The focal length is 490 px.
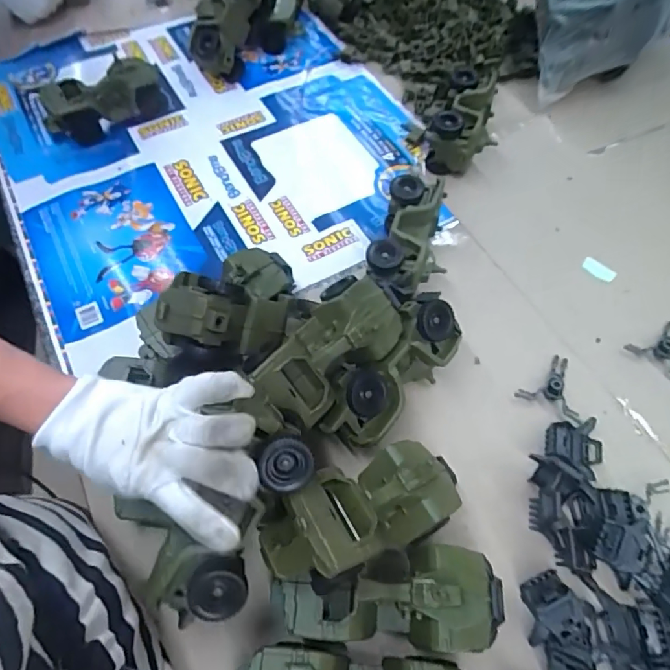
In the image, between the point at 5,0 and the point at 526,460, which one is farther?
the point at 5,0

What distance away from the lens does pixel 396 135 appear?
0.777 m

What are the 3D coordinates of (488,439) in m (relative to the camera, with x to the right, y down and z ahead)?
(0.170, 0.116, 0.538)

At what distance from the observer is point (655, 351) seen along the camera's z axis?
1.906ft

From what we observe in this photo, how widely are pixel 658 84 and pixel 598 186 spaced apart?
24.4 centimetres

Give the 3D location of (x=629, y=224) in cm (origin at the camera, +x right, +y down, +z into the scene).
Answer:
(42.2, -15.8, 69.7)

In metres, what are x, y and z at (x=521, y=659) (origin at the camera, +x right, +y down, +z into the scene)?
(0.167, 0.291, 0.436)

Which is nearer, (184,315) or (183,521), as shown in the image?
(183,521)

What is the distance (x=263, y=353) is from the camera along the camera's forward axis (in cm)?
47.5

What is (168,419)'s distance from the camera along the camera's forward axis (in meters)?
0.356

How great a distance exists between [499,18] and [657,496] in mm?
820

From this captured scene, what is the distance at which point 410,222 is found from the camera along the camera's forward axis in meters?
0.614

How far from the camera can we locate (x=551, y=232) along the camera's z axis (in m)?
0.680

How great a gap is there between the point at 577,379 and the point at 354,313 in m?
0.288

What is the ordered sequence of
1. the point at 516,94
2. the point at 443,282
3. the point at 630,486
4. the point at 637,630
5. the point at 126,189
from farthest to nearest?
1. the point at 516,94
2. the point at 126,189
3. the point at 443,282
4. the point at 630,486
5. the point at 637,630

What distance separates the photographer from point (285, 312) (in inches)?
20.52

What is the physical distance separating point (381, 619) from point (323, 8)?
992 mm

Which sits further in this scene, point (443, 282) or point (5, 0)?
point (5, 0)

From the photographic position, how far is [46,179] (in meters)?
0.746

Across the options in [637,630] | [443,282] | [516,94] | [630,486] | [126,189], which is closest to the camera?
[637,630]

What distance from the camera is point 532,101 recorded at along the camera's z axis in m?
0.796

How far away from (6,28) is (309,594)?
44.15 inches

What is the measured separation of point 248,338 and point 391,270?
187 mm
